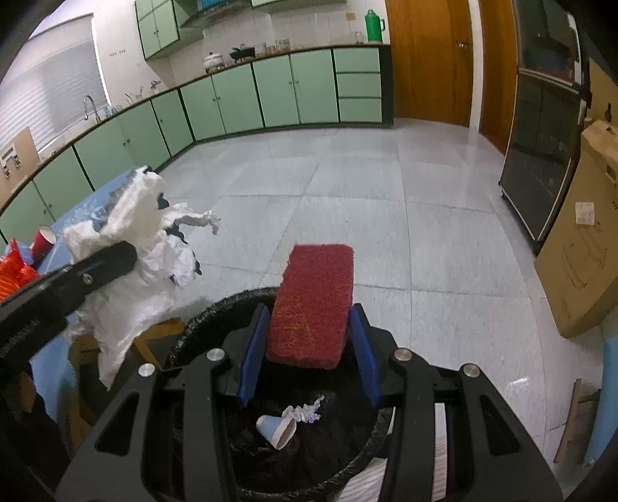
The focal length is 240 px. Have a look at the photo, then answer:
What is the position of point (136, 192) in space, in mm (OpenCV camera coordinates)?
(-102, -36, 108)

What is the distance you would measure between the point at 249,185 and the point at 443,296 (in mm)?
1126

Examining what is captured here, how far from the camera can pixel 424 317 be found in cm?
60.7

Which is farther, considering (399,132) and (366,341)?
(399,132)

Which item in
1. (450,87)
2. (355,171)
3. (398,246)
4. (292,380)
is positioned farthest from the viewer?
(450,87)

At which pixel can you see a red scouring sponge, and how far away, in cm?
[313, 304], 11.9 cm

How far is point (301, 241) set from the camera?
0.90 meters

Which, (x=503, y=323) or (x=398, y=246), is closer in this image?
(x=503, y=323)

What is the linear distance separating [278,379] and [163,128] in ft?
8.06

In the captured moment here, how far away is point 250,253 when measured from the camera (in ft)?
2.94

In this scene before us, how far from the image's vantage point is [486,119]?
1604mm

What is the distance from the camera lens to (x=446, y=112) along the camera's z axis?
1.85m

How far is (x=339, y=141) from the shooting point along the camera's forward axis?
160.0 centimetres

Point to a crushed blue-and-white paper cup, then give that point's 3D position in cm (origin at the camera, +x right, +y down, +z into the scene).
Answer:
(276,429), at (-7.0, 36.8, 38.9)

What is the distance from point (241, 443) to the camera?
0.32m

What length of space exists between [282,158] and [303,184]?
0.44m

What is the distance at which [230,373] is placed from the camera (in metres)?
0.07

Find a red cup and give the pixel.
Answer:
[43,241]

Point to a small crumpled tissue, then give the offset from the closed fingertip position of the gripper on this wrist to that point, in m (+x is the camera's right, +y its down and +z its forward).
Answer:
[306,413], offset (-0.008, 0.296, 0.277)

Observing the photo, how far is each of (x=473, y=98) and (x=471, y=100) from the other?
0.142 ft

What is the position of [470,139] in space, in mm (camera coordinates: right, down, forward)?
(1430, -1014, 1572)
